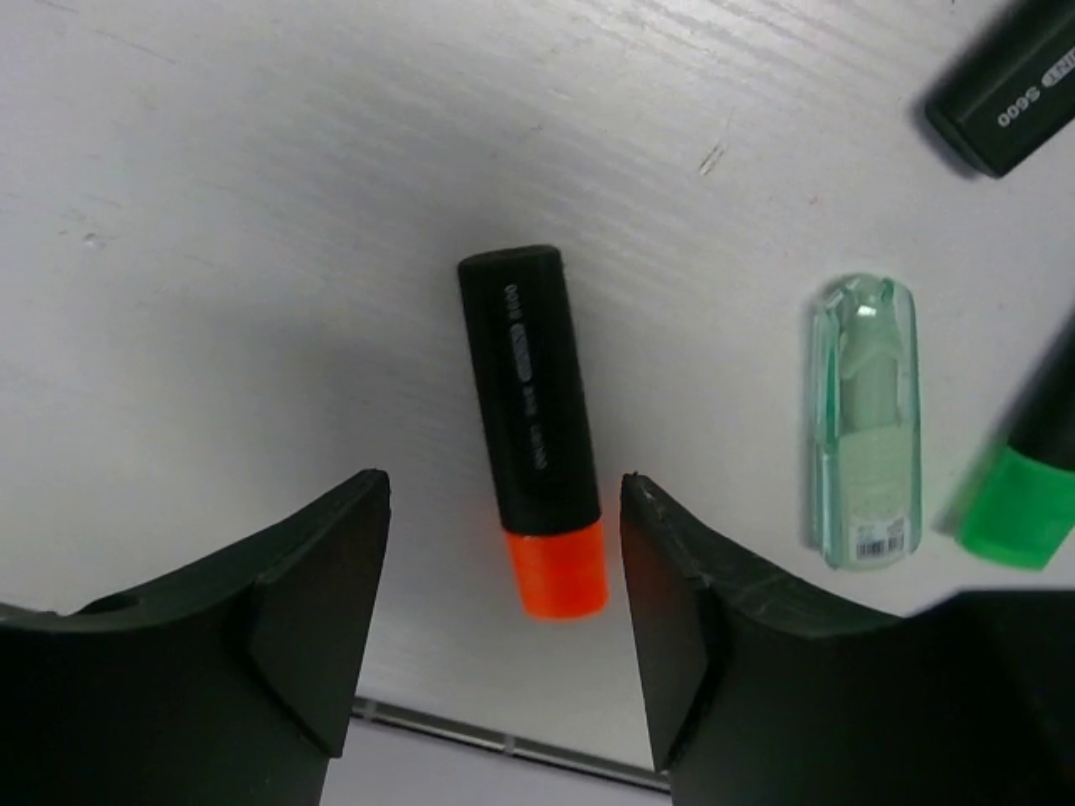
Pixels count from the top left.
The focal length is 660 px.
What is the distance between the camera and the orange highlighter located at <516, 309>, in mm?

Around 148 mm.

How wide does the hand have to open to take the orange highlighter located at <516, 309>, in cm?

Around 2.4 cm.

